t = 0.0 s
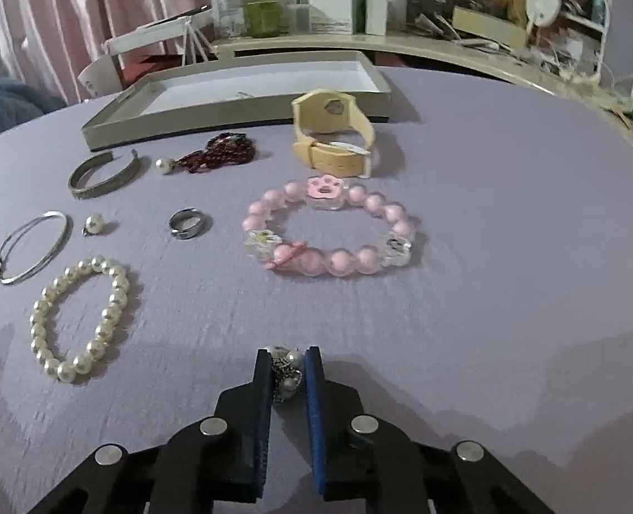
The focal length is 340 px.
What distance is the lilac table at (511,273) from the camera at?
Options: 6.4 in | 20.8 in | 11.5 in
6.4 in
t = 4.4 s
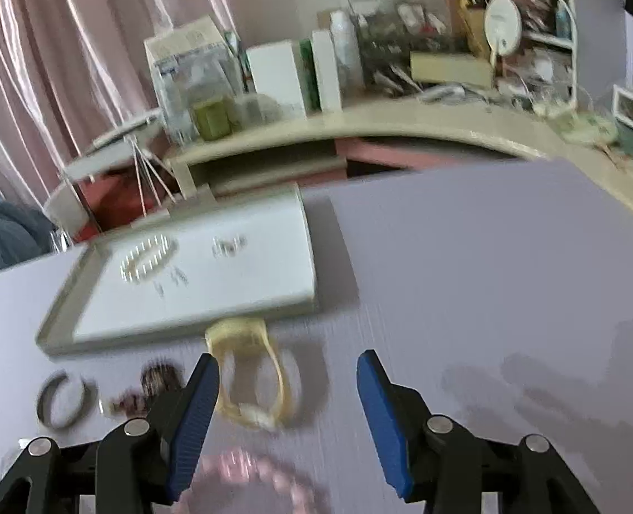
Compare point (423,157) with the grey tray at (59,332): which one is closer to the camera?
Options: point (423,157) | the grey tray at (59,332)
the grey tray at (59,332)
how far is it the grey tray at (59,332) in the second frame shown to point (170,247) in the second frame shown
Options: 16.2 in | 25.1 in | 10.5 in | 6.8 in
6.8 in
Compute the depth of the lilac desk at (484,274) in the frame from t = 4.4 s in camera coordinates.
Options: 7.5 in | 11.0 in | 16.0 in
11.0 in
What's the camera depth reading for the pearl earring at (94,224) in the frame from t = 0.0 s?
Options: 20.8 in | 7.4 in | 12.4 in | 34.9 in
7.4 in
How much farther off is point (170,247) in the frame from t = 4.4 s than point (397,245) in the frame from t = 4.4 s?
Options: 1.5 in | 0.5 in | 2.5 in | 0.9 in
2.5 in
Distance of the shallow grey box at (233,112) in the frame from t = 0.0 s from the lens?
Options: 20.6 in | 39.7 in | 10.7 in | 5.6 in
10.7 in
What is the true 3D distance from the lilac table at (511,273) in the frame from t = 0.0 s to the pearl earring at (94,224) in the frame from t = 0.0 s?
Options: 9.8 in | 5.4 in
9.8 in
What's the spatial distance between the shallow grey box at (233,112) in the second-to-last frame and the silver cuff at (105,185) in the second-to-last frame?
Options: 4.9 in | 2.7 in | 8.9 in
4.9 in
